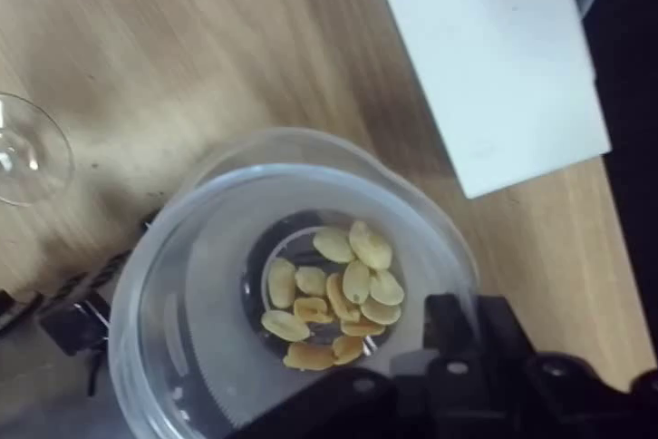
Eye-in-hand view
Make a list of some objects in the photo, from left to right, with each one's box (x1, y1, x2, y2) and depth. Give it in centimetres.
peanut: [261, 310, 311, 342]; 23.8 cm
peanut: [268, 258, 296, 308]; 23.7 cm
peanut: [283, 342, 334, 371]; 23.8 cm
peanut: [294, 298, 334, 324]; 23.6 cm
peanut: [295, 267, 325, 297]; 23.6 cm
peanut: [313, 228, 354, 264]; 23.1 cm
peanut: [325, 274, 361, 322]; 23.2 cm
peanut: [333, 336, 363, 366]; 23.3 cm
peanut: [342, 260, 370, 305]; 23.1 cm
peanut: [349, 220, 392, 269]; 22.8 cm
peanut: [361, 299, 401, 326]; 23.0 cm
peanut: [370, 269, 404, 306]; 22.9 cm

